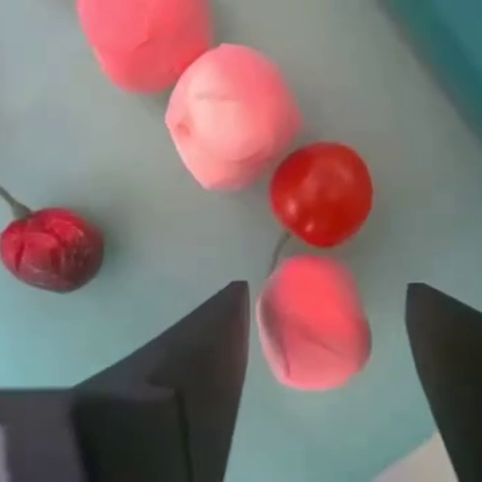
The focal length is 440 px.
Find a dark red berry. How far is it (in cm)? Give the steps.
Location: (51, 251)
Edge pixels: (42, 288), (58, 208)
Size in the image = sqrt((58 - 42)^2 + (288 - 208)^2) = 82 px
Actual size ≈ 2.1 cm
Distance from the camera = focal length * actual size / size in the image = 440 * 2.1 / 82 = 11.3 cm
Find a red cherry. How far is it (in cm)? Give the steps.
Location: (323, 194)
Edge pixels: (291, 232), (355, 152)
Size in the image = sqrt((355 - 291)^2 + (232 - 152)^2) = 102 px
Actual size ≈ 2.5 cm
Distance from the camera = focal length * actual size / size in the image = 440 * 2.5 / 102 = 10.8 cm
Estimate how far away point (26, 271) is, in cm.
11.2
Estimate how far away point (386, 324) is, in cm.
12.9
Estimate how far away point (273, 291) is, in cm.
10.7
